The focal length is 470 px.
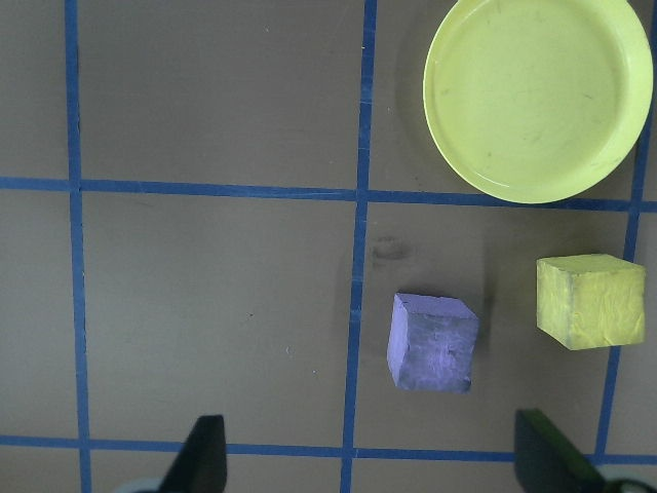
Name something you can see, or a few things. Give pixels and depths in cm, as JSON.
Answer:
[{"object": "yellow block", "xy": [589, 300], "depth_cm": 36.6}, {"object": "yellow plate", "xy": [535, 93], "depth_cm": 39.7}, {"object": "purple block", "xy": [433, 342], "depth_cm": 37.0}]

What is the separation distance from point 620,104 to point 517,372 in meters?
0.249

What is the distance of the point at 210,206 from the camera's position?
41.0 centimetres

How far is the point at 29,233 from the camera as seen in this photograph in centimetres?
41.1

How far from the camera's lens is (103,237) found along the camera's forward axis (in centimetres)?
41.3

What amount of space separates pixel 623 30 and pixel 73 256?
1.631 feet

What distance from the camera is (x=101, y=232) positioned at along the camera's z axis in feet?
1.351

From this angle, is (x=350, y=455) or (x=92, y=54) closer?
(x=92, y=54)

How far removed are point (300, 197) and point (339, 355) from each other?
0.148 meters

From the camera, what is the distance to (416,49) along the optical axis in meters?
0.392

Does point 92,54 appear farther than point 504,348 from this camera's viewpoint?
No

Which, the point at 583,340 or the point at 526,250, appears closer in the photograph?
the point at 583,340

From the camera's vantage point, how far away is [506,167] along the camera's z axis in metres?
0.404

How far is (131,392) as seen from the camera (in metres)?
0.436

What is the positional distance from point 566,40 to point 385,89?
15.3cm

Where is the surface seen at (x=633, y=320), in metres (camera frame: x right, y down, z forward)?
(0.235, 0.059, 0.369)

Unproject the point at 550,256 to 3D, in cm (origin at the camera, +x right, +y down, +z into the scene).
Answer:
(19.3, 0.9, 42.0)

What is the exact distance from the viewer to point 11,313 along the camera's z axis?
422 mm
